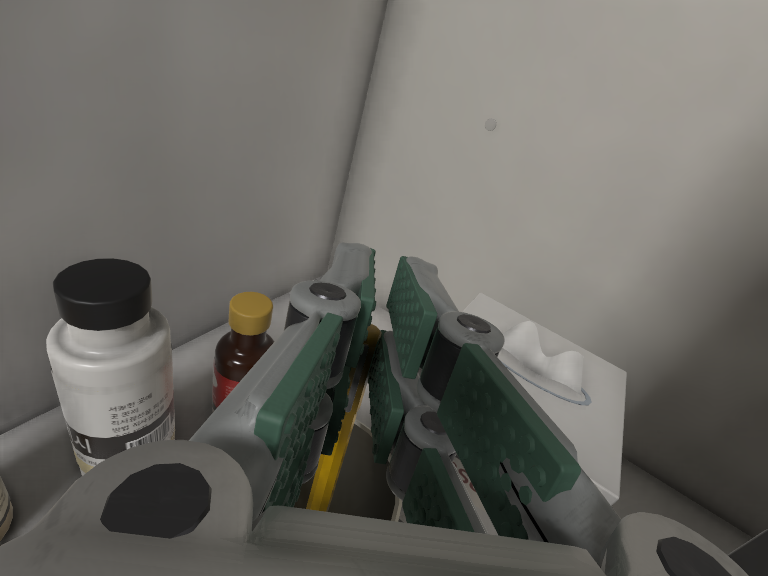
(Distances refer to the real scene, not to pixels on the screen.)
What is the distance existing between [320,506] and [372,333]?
0.283 feet

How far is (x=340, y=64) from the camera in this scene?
0.327 meters

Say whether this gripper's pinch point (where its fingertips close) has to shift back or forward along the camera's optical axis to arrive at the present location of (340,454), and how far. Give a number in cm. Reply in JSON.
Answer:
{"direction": "forward", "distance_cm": 3.0}

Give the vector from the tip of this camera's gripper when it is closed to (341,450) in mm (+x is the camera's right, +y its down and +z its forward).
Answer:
(-13, 50, 29)

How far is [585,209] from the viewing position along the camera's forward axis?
12.24 inches

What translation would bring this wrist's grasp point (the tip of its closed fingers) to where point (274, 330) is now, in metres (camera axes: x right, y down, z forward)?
(-0.103, 0.026, 0.251)

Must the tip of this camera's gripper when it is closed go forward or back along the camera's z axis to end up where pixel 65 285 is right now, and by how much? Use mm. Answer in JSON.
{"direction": "forward", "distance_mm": 35}

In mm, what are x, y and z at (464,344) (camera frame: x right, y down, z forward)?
(17, 12, 83)

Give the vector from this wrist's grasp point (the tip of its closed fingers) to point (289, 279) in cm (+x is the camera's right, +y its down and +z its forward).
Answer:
(-10.0, -2.6, 29.7)

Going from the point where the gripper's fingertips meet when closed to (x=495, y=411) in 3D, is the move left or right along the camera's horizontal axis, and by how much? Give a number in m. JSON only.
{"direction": "right", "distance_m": 0.024}

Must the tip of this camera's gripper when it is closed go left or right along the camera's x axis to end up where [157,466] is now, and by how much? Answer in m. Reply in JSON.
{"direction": "left", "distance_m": 0.017}

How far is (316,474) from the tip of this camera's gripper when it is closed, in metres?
0.077

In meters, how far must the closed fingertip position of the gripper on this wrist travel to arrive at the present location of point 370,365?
0.020

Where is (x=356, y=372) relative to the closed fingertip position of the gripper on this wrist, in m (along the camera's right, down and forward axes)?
(-0.006, 0.015, 0.012)

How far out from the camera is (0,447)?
0.768 feet

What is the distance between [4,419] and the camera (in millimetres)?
238

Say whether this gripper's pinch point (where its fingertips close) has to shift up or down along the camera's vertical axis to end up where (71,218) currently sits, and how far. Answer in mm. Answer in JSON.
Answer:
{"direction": "up", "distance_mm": 55}

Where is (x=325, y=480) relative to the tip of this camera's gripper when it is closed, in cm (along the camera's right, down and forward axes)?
(-2.0, 6.4, 3.3)
